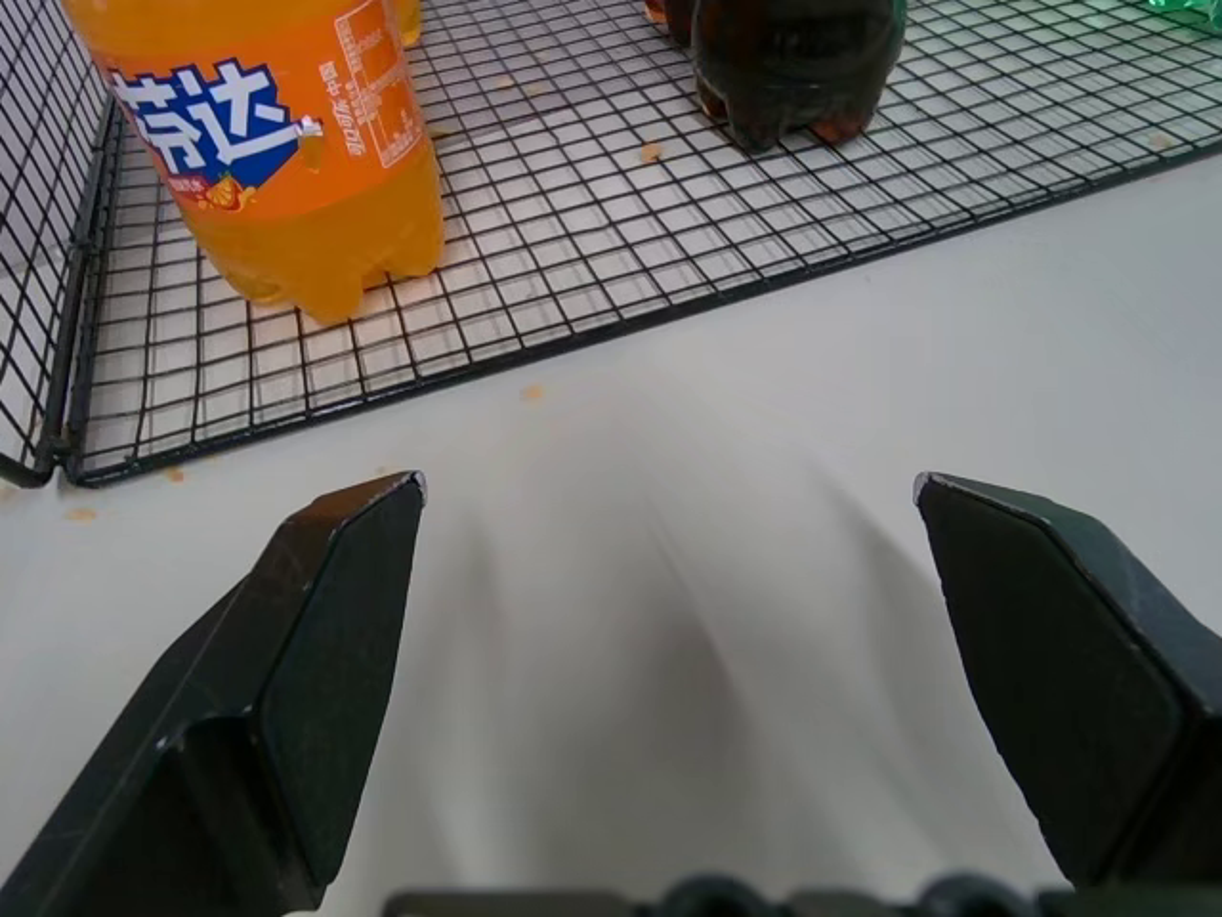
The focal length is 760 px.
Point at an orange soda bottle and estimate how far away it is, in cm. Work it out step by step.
Pixel: (273, 113)
Edges: (165, 182), (402, 49)
Apparent size = √((402 − 165)² + (182 − 49)²) = 272 px
Actual size ≈ 6.1 cm
Distance = focal length × actual size / apparent size = 760 × 6.1 / 272 = 17.0 cm
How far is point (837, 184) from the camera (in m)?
0.228
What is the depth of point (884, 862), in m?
0.107
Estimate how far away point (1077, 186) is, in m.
0.219
